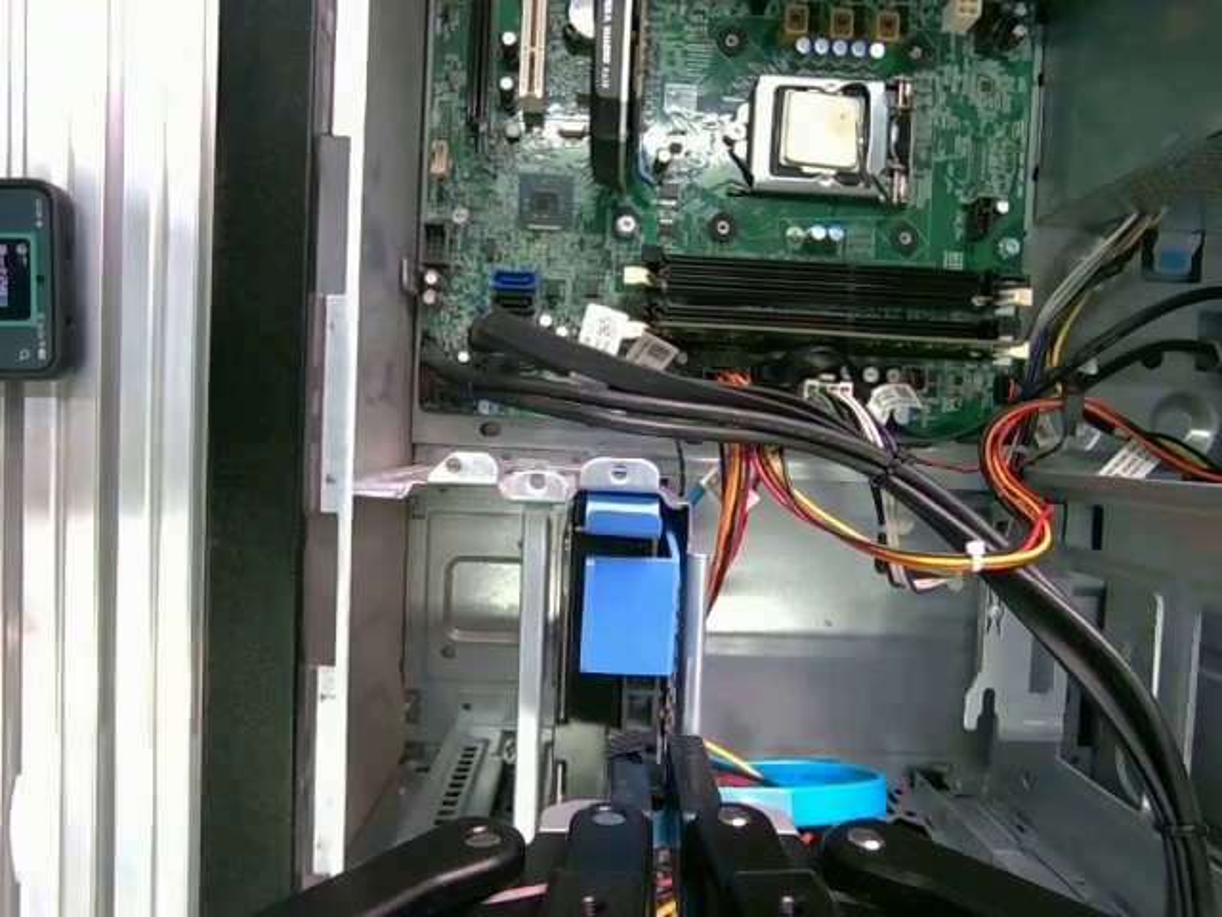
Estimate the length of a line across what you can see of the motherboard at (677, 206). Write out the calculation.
Physical size ≈ 24.5 cm
Edges: (424, 198), (1025, 219)
Size in the image = √((1025 − 424)² + (219 − 198)²) = 601 px
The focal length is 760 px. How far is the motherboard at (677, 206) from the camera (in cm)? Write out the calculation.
Depth = focal length × physical size / size in the image = 760 × 24.5 / 601 = 31.0 cm
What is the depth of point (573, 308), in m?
0.302
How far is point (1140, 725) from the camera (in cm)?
20.4
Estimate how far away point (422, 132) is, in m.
0.300
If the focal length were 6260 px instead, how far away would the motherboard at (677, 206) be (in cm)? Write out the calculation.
Depth = focal length × physical size / size in the image = 6260 × 24.5 / 601 = 255.2 cm
